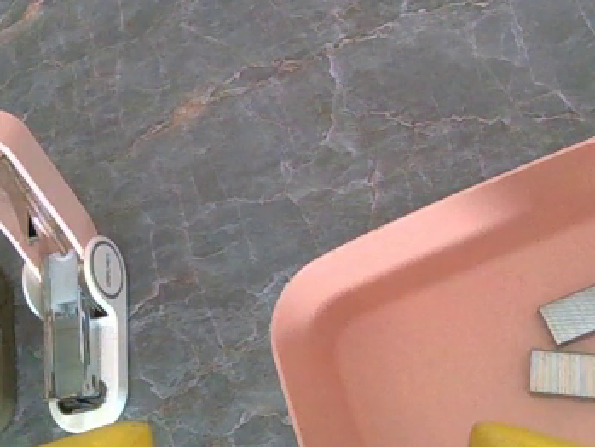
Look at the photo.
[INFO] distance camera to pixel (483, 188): 18 centimetres.
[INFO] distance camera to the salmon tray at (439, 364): 21 centimetres.
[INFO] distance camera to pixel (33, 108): 30 centimetres.
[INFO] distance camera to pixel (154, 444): 23 centimetres.
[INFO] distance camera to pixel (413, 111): 24 centimetres.
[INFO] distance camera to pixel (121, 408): 23 centimetres.
